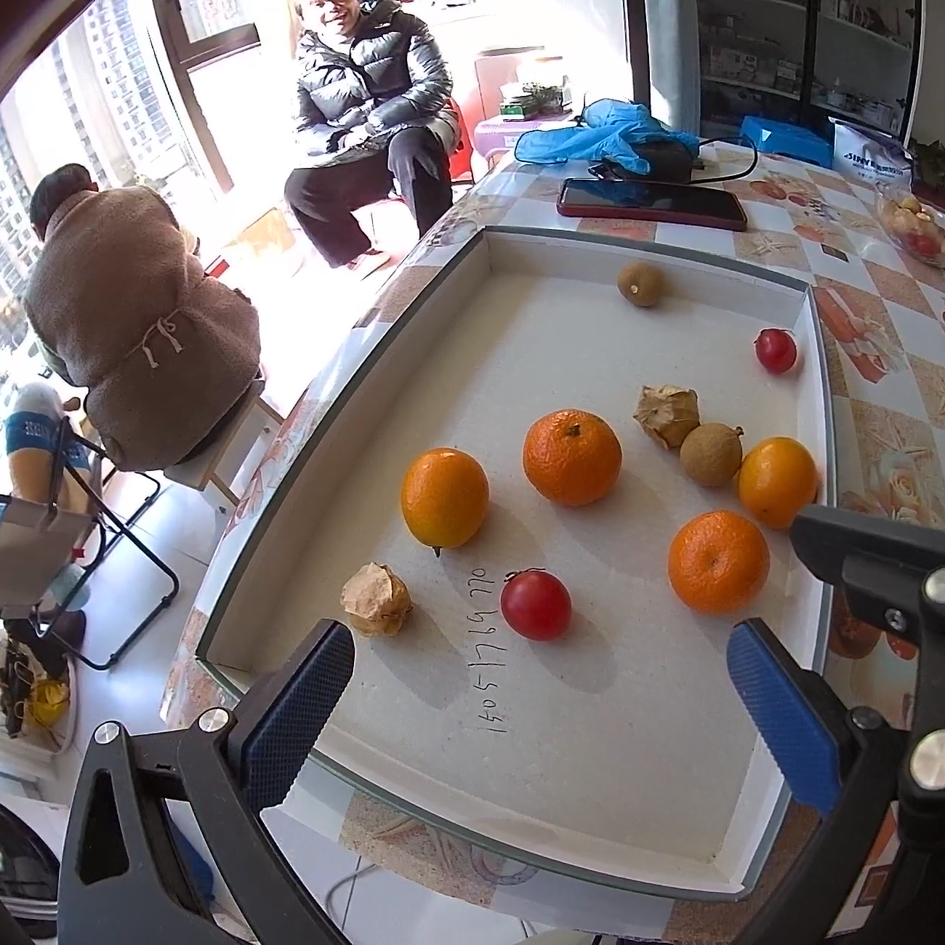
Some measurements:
Shifting the red tomato at <536, 602> onto where the white tray at <608, 756> is means going, along the camera's axes, 0.025 m right, 0.055 m down and 0.008 m back.
For the brown round fruit at <709, 454> versus the white tray at <608, 756> in the camera frame, the vertical direction is up.
The red tomato at <536, 602>, as compared with the brown round fruit at <709, 454>, is found further to the left in the image.
Considering only the image's vertical axis, the way the dark phone lies from the white tray at <608, 756> is up.
Pushing the brown round fruit at <709, 454> to the dark phone moves it, in depth from the camera, farther
